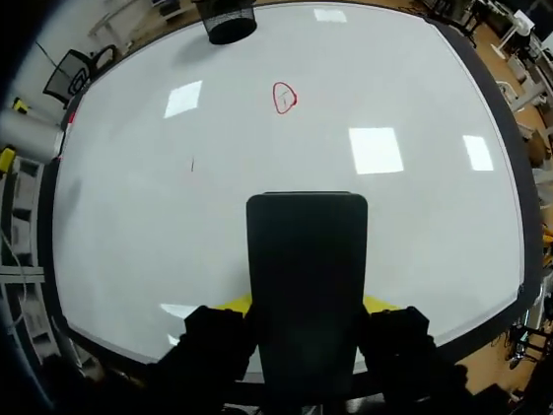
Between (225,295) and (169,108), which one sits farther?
(169,108)

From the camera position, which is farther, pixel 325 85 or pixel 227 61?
pixel 227 61

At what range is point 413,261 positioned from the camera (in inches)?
6.59

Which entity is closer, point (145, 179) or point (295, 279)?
point (295, 279)

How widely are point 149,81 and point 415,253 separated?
454 mm

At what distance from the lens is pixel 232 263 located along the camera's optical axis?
19.0 cm

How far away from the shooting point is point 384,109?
0.196 metres

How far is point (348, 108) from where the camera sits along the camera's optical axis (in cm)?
20.1

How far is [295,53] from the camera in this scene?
0.737 ft

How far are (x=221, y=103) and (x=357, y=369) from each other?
335 mm

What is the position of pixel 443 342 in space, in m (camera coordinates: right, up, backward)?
(0.190, -0.158, -0.143)

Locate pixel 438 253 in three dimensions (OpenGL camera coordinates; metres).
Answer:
(0.167, -0.047, -0.164)

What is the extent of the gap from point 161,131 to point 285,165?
0.174 metres

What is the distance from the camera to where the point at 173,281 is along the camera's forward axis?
0.195 meters

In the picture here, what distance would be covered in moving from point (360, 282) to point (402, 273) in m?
0.131

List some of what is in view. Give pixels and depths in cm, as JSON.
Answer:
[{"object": "whiteboard", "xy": [416, 100], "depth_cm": 19.4}, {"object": "eraser", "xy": [307, 262], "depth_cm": 7.9}]

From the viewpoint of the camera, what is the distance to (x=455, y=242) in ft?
0.532

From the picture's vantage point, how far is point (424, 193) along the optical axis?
176 mm
